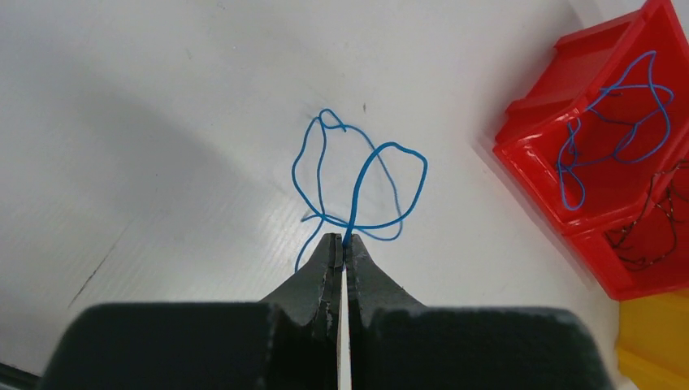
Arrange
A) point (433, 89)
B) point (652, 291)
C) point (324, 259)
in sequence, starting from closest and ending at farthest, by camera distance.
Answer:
point (324, 259), point (433, 89), point (652, 291)

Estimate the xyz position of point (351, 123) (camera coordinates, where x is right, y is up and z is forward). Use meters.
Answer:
(0.005, 0.062, 0.282)

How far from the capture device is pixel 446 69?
0.312 metres

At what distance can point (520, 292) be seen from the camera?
364 millimetres

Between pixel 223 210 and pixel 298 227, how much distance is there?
2.23 inches

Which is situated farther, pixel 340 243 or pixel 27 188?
pixel 27 188

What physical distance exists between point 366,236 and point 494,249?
142 mm

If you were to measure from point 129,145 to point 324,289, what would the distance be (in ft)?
0.673

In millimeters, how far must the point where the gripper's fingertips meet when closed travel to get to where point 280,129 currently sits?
141

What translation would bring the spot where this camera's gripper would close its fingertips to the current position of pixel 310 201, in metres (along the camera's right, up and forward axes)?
(-0.025, 0.018, 0.125)

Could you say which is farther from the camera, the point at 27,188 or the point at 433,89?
the point at 433,89

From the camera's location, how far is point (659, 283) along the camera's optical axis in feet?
1.146

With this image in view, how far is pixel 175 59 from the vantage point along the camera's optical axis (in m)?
0.234

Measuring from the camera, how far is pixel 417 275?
1.034 feet

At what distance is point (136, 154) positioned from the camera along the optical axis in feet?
0.754

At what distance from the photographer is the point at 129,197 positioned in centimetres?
23.0

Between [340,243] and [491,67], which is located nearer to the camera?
[340,243]

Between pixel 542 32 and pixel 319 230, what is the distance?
0.304 meters

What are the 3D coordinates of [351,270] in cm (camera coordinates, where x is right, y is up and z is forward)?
(0.2, -2.0, 9.8)

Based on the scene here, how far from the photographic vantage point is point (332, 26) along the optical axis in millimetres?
272

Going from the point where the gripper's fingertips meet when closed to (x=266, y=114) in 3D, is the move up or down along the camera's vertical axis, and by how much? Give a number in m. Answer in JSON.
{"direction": "up", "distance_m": 0.082}

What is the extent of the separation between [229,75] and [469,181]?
0.743 ft

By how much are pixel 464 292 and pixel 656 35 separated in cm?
28.6

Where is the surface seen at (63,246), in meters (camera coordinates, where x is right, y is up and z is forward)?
(-0.177, -0.029, 0.219)

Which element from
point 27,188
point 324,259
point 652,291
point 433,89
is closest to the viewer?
point 324,259

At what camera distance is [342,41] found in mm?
275

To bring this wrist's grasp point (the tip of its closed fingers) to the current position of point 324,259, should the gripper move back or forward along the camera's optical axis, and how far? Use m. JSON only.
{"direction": "back", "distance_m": 0.042}
